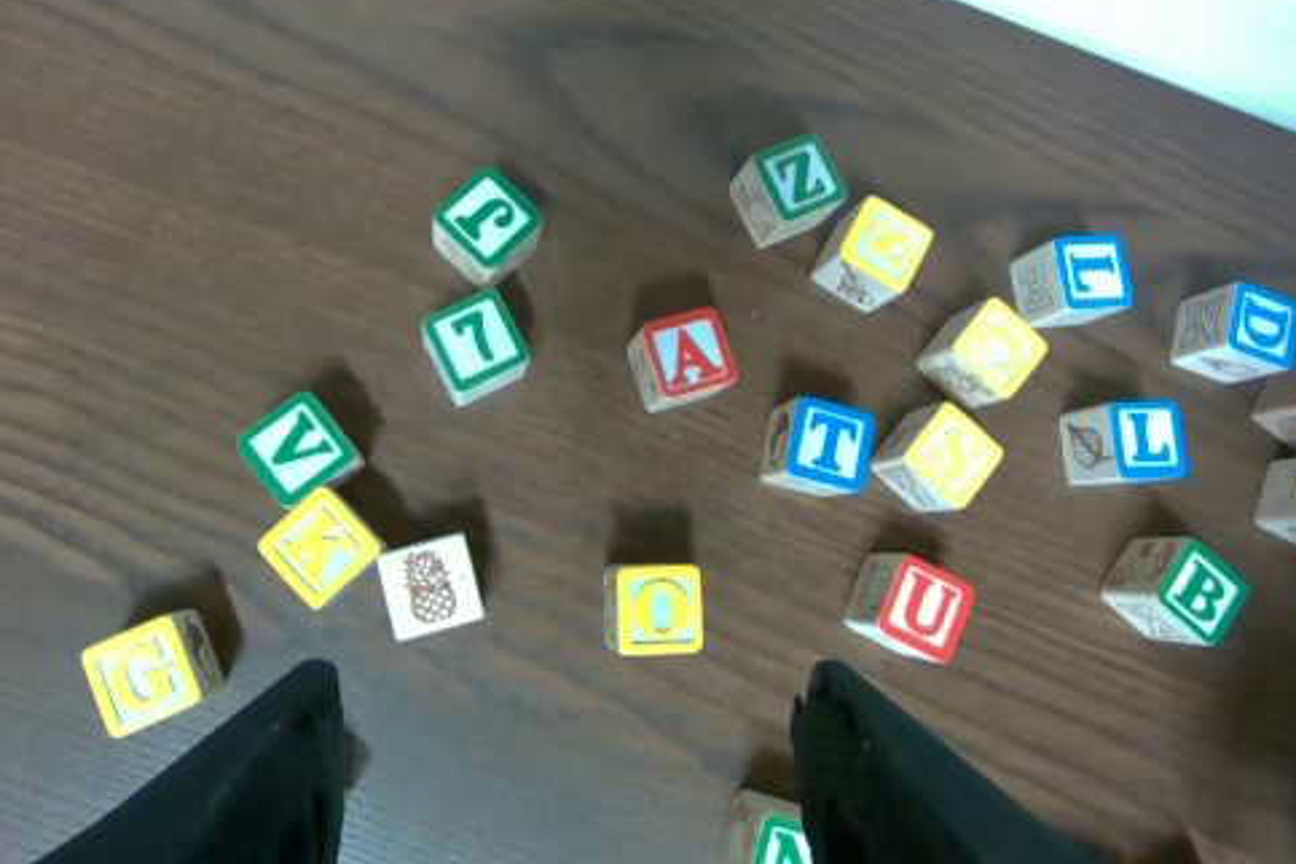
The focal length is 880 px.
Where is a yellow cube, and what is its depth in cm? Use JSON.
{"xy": [978, 360], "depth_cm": 33.3}
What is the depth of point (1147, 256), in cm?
38.4
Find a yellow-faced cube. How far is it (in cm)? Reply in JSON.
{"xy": [323, 546], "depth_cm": 29.2}
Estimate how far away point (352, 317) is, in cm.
33.7
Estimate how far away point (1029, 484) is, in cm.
35.9
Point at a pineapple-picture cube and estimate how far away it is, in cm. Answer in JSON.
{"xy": [425, 572], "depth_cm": 29.4}
